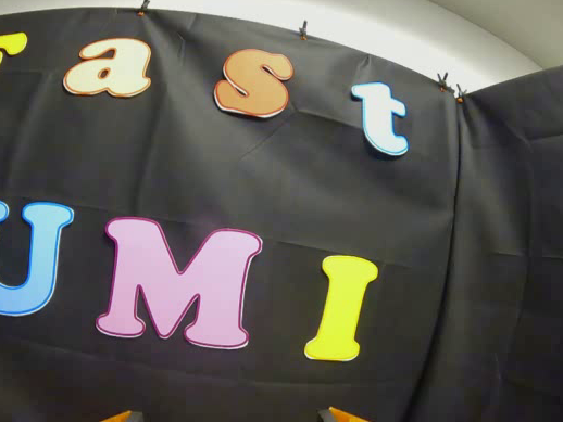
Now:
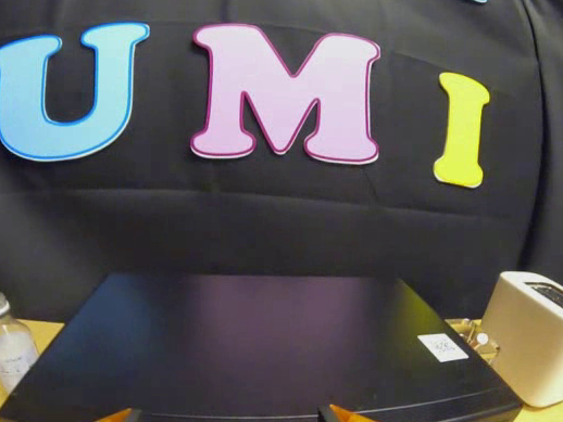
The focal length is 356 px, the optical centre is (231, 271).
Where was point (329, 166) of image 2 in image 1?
[205, 349]
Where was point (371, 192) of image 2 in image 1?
[241, 369]
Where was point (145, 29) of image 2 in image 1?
[70, 214]
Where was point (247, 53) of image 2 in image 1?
[145, 248]
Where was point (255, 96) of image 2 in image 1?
[148, 289]
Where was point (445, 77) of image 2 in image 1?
[328, 261]
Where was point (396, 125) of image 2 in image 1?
[272, 310]
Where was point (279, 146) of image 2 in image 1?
[163, 333]
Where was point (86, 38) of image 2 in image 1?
[26, 213]
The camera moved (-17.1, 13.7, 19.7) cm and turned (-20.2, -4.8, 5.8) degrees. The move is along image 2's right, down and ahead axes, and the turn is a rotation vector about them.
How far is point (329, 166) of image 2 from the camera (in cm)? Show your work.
In image 1: (205, 349)
Lens distortion: too large to triangulate
Depth ≈ 61.2 cm
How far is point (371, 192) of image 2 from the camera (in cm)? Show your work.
In image 1: (241, 369)
Lens distortion: too large to triangulate
Depth ≈ 63.5 cm
